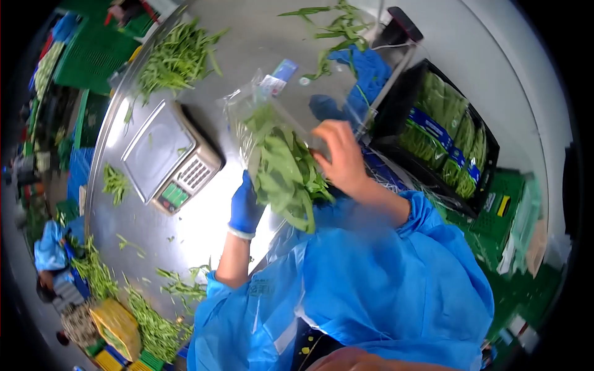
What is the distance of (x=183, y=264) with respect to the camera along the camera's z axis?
2.566 feet

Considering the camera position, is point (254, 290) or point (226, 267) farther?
point (226, 267)

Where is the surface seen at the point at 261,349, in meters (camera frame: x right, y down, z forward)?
(-0.026, 0.167, 0.147)

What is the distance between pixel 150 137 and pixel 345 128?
0.679 m

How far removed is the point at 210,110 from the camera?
631mm

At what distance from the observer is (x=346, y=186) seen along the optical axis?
0.340 m

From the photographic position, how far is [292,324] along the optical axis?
166 mm

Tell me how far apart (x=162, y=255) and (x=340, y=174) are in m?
0.925

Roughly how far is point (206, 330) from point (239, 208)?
0.809 ft

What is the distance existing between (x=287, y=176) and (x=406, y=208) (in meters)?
0.245

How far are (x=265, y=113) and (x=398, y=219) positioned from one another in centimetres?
39.8

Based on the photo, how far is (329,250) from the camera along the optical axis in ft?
0.869

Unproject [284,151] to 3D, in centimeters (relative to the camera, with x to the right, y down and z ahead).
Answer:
(-0.3, -6.4, 30.2)

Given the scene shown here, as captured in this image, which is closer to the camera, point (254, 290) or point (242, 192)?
point (254, 290)

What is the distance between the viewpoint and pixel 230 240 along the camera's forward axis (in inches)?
15.01

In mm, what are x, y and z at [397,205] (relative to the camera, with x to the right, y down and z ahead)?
(221, 28, 331)

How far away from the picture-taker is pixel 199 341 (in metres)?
0.189

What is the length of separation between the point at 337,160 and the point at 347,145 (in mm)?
30

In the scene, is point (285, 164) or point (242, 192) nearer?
point (285, 164)

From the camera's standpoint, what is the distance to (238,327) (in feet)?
0.724

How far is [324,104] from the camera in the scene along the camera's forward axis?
583 millimetres
